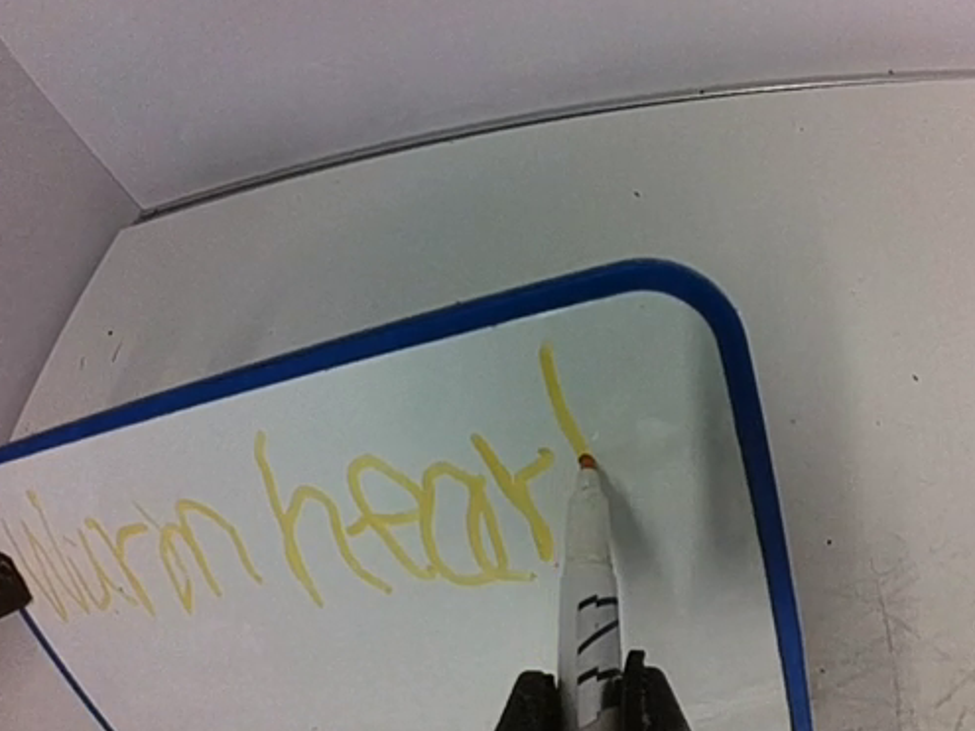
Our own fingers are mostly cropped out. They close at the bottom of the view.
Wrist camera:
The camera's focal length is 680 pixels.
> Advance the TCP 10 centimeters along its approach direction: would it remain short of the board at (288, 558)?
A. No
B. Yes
A
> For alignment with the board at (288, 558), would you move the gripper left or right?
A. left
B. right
A
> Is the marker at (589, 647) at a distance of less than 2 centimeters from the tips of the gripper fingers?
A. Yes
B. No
A
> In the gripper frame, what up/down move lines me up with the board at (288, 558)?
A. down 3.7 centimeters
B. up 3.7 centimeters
A
